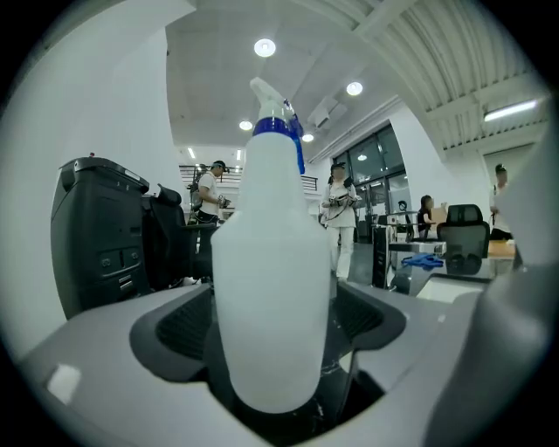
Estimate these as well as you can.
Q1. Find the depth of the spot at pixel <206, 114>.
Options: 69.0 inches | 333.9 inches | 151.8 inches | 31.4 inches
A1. 151.8 inches

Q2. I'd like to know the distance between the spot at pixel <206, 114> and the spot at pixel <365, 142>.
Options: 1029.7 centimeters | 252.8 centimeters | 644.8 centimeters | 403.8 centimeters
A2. 644.8 centimeters

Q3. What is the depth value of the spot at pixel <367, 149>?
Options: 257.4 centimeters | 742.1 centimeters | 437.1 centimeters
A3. 437.1 centimeters

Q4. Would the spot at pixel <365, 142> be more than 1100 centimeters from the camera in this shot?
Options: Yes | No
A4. No

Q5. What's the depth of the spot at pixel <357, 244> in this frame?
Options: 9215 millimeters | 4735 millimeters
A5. 4735 millimeters

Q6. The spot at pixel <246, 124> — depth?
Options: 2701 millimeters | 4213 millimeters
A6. 4213 millimeters

